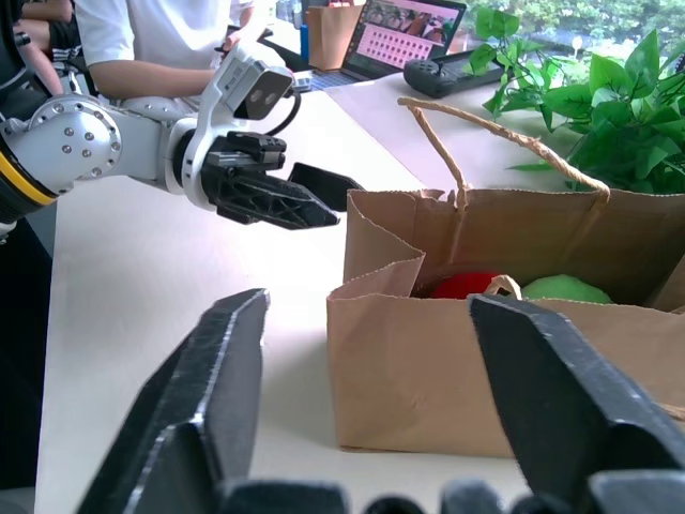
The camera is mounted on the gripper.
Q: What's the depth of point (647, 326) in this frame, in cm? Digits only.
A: 17.3
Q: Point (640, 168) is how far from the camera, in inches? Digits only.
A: 17.2
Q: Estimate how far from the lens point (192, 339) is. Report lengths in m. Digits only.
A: 0.073
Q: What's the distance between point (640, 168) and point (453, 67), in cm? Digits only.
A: 41.7
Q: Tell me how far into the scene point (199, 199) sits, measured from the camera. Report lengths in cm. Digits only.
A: 30.4
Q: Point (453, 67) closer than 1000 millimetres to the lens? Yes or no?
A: yes
